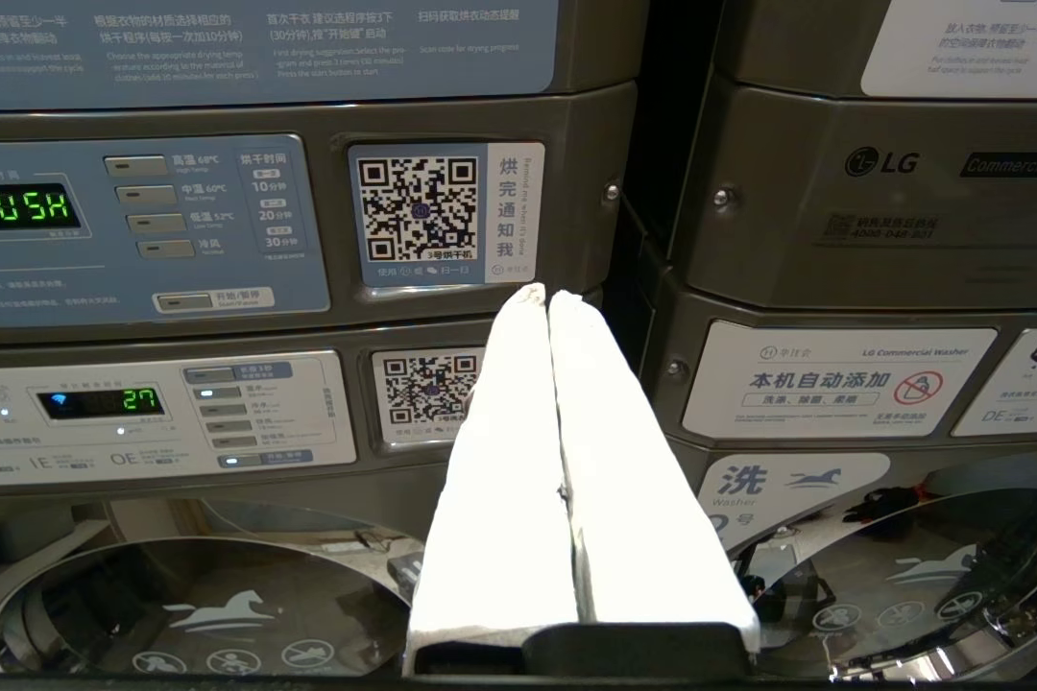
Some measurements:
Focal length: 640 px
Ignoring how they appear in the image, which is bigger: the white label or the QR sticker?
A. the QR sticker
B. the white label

B

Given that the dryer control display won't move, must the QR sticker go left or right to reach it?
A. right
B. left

B

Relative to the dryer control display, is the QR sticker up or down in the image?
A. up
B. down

A

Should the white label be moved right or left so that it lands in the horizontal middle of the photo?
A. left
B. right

A

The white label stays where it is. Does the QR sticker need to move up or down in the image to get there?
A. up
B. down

B

